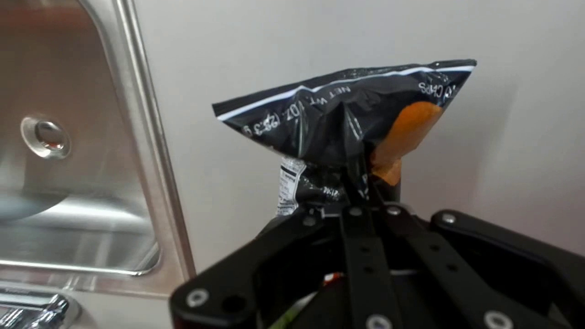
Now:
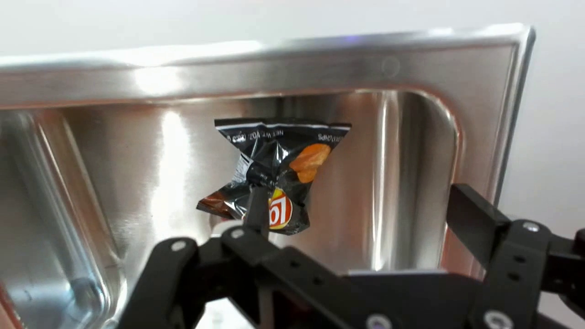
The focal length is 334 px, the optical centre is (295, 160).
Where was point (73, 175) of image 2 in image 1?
out of view
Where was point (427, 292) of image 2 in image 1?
on the gripper
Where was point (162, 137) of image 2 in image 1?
out of view
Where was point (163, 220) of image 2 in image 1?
out of view
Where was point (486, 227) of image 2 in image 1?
on the gripper
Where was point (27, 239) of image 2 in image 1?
out of view
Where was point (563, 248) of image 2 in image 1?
on the gripper
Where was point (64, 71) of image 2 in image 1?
out of view
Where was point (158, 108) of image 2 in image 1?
out of view
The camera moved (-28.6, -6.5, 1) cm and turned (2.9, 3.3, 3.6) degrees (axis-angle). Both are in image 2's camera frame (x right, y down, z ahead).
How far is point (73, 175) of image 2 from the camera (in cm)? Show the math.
Same point in image 1: out of view, so can't triangulate
Estimated depth ≈ 37.1 cm
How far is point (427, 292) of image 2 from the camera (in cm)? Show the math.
Same point in image 1: it moves with the camera, so can't triangulate
Estimated depth ≈ 8.7 cm
